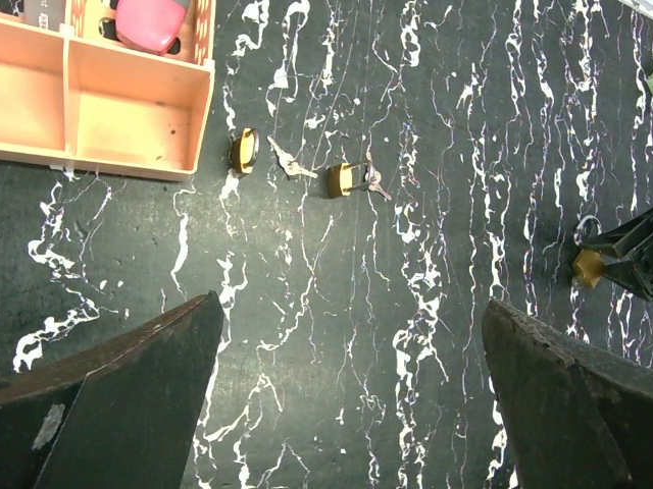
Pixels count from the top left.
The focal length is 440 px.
Q: Find the distance between the surface at (140, 338) and the camera.
A: 0.102 m
Q: Between the surface at (576, 79) and the surface at (336, 125), which is nearer the lens?
A: the surface at (336, 125)
Q: What's the camera's distance to the surface at (408, 80)?
A: 0.468 m
